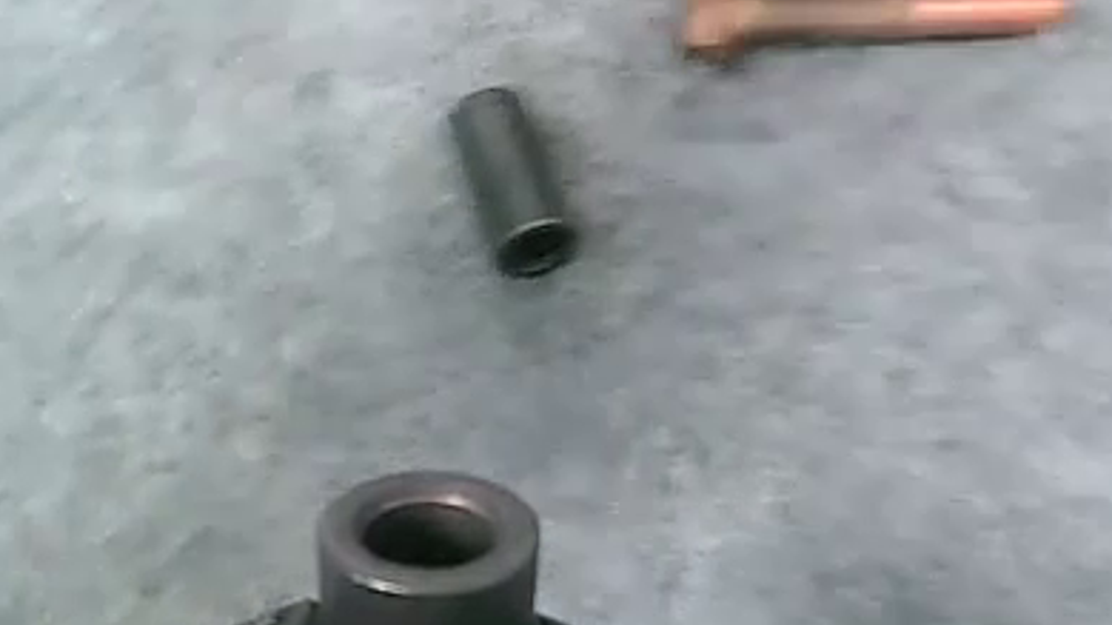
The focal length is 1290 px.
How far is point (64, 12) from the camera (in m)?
0.296
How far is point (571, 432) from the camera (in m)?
0.239
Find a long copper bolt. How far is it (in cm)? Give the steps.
Position in the image: (734, 21)
Opposite edges: (685, 18), (1064, 18)
Size in pixels = 1064 - 685 = 379 px
Real size ≈ 7.2 cm
Distance from the camera = focal length · real size / size in pixels = 1290 · 7.2 / 379 = 24.5 cm
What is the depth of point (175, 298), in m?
0.262
